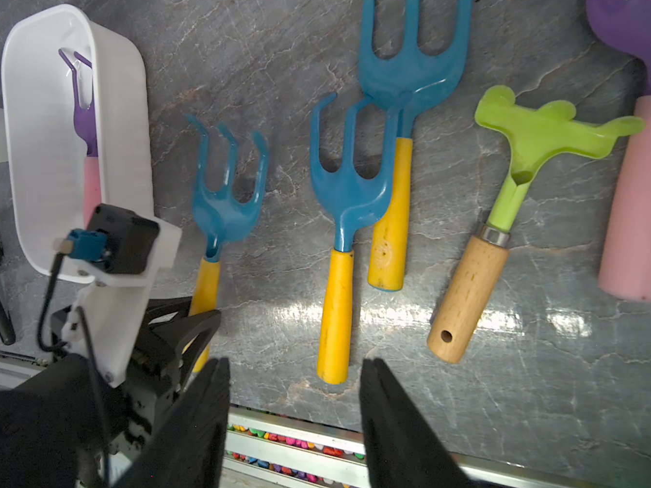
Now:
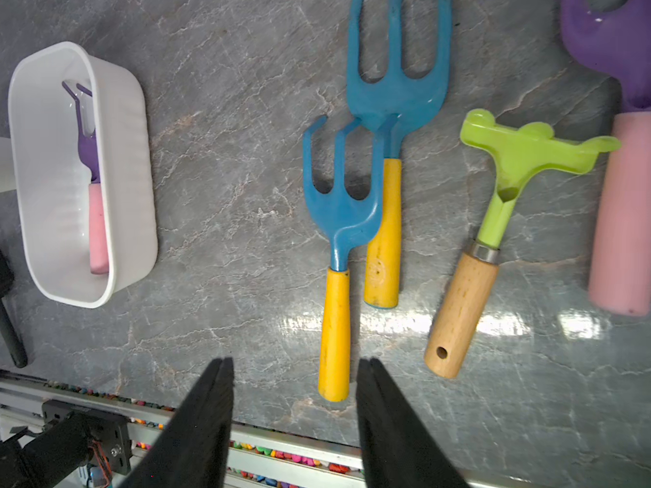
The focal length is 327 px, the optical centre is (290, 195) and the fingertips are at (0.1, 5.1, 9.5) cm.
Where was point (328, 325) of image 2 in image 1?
[329, 307]
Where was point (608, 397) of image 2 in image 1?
[611, 385]
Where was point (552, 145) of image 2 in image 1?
[570, 127]
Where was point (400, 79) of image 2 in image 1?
[416, 56]
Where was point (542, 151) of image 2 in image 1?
[559, 134]
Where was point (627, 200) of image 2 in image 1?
[645, 185]
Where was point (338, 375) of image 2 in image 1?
[338, 358]
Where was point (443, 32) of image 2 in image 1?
[463, 7]
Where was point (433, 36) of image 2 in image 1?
[452, 12]
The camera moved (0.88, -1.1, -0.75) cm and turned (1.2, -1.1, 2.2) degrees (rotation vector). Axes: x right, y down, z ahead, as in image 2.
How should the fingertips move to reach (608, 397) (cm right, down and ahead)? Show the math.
In image 1: (611, 385)
Lens distortion: small
Without the rotation = (611, 385) rotated by (-1.2, 1.1, -2.2) degrees = (635, 385)
Shift in x = 635 - 608 = 27 px
Pixels from centre = 635 - 290 = 345 px
Depth = (focal length * move right - pixels from centre * move ahead) / shift = (327 * 0.88 - 345 * (-0.75)) / 27 = (287.76 - (-258.75)) / 27 = 546.51 / 27 = 20.2 cm
Right of the camera ~ 19.6 cm
Down from the camera ~ 11.7 cm
Offset = (right, down, depth) - fingertips = (19.6, 11.7, 20.2) - (0.1, 5.1, 9.5) = (19.5, 6.6, 10.7) cm
Between the fingers? no
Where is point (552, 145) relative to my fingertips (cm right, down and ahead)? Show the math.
In image 1: (570, 127)
Lens distortion: small
Without the rotation = (570, 127) rotated by (-1.2, 1.1, -2.2) degrees = (577, 122)
Shift in x = 577 - 552 = 25 px
Pixels from centre = 577 - 290 = 287 px
Depth = (focal length * move right - pixels from centre * move ahead) / shift = (327 * 0.88 - 287 * (-0.75)) / 25 = (287.76 - (-215.25)) / 25 = 503.01 / 25 = 20.1 cm
Right of the camera ~ 16.1 cm
Down from the camera ~ -2.9 cm
Offset = (right, down, depth) - fingertips = (16.1, -2.9, 20.1) - (0.1, 5.1, 9.5) = (16.0, -8.0, 10.6) cm
Between the fingers? no
